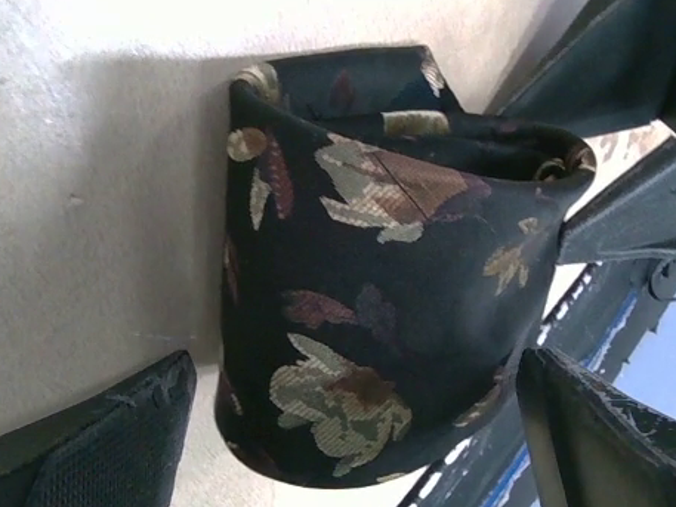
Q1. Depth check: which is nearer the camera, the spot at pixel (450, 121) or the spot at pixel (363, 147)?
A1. The spot at pixel (363, 147).

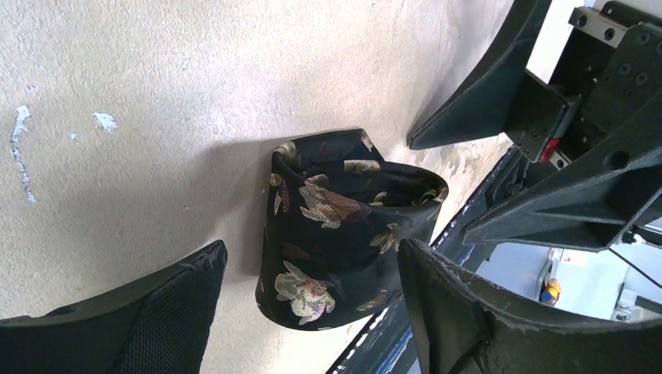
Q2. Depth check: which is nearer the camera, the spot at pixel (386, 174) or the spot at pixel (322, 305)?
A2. The spot at pixel (322, 305).

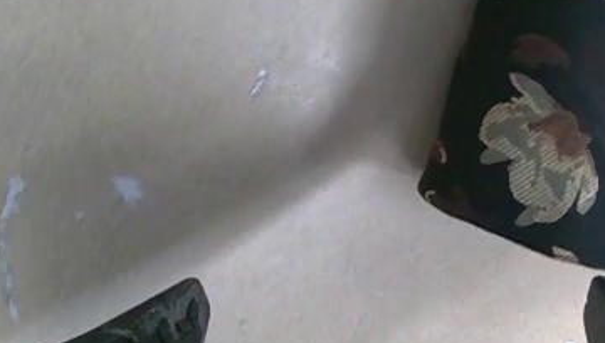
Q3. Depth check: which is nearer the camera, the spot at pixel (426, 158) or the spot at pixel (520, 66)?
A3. The spot at pixel (520, 66).

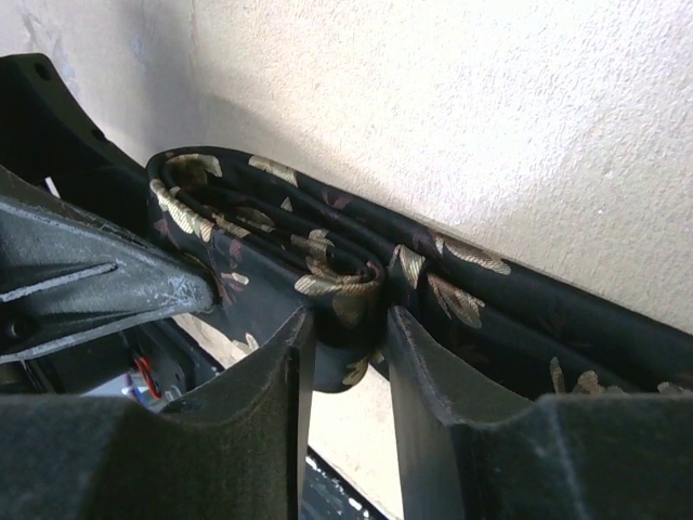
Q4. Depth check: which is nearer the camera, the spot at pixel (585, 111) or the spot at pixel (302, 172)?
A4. The spot at pixel (585, 111).

